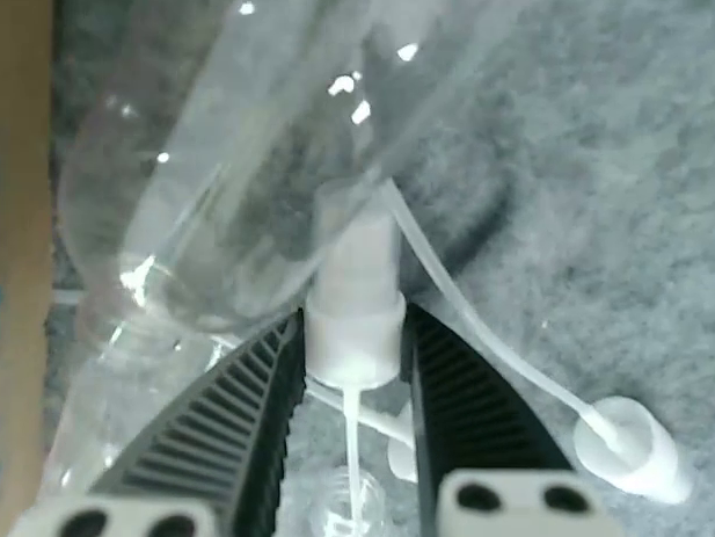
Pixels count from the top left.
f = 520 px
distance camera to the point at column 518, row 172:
11.1 cm
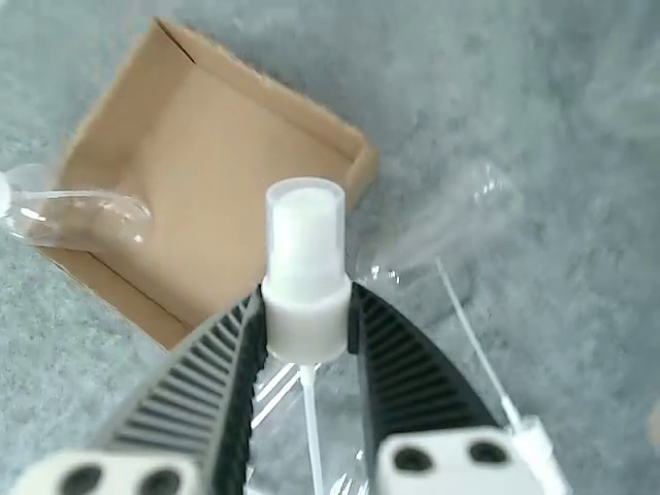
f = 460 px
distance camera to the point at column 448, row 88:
27.6 cm
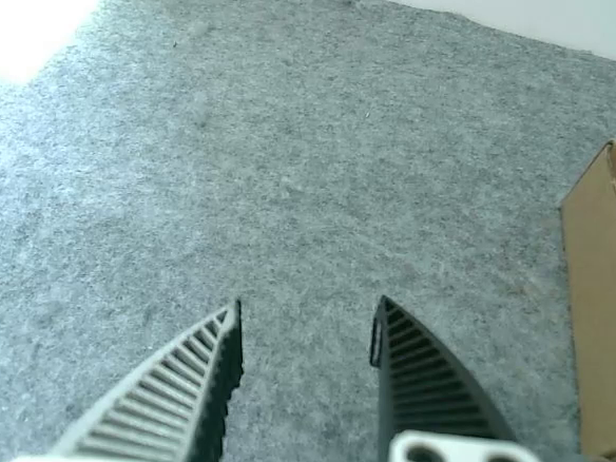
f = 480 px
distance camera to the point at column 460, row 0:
37.3 cm
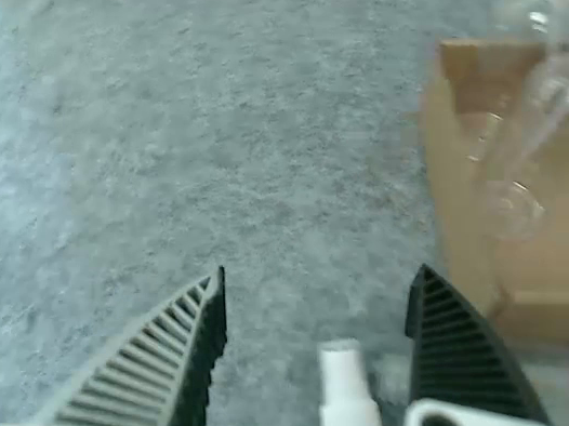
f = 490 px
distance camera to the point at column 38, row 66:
30.1 cm
